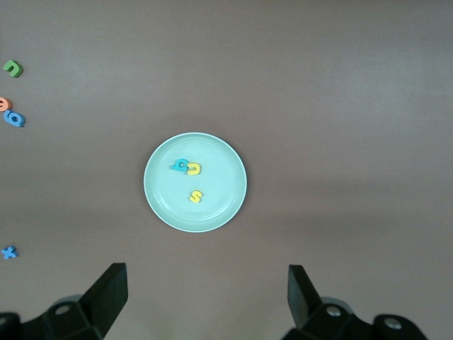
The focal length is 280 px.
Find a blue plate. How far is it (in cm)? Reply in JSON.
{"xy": [221, 180], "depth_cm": 54.9}
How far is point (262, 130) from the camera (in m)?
0.54
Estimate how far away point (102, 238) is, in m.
0.58
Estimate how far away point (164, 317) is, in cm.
61.6
